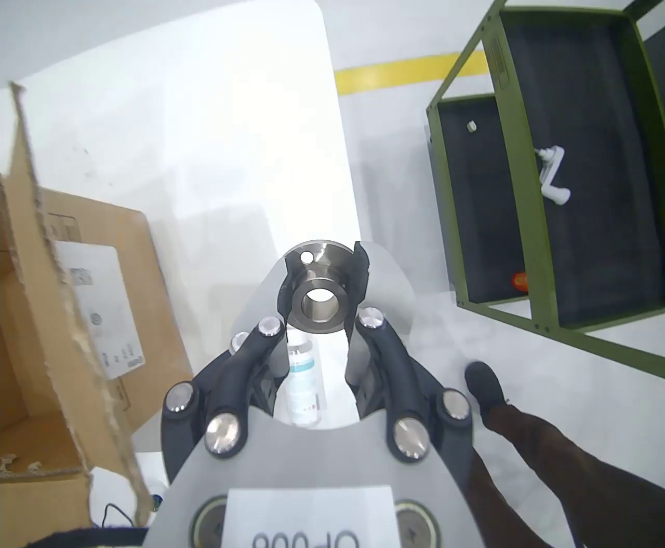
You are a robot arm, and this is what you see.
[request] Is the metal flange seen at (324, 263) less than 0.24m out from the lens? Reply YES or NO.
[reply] YES.
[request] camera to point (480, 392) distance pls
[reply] Roughly 0.844m.
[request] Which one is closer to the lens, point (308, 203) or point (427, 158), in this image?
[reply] Point (308, 203) is the nearer one.
